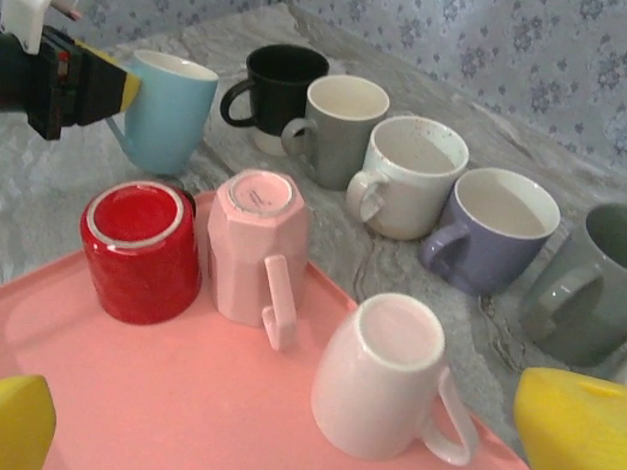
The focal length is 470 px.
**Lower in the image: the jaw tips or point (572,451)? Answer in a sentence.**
In the image, point (572,451) appears lower than the jaw tips.

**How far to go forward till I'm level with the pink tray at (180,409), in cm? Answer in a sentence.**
It's 17.3 cm.

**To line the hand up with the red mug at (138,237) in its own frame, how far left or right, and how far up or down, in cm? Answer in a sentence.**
In the gripper's own frame, pointing the fingers straight at the red mug at (138,237) calls for a shift of 10.1 cm left and 8.3 cm down.

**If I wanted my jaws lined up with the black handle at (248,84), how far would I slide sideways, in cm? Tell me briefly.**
3.3 cm left, approximately.

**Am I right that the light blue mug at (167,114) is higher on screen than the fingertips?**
Yes.

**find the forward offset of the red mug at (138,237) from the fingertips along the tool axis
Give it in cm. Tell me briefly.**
About 22.6 cm.

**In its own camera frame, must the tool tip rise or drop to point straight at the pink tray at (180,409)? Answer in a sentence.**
Nudge it down.

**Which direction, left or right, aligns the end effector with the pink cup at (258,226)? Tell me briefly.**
Left, no doubt.

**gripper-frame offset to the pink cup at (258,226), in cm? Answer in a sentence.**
In the gripper's own frame, the offset from the fingertips to the pink cup at (258,226) is 1.5 cm left, 6.8 cm down and 21.4 cm forward.

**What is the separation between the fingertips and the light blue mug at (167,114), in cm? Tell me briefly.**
About 37.7 cm from the light blue mug at (167,114).

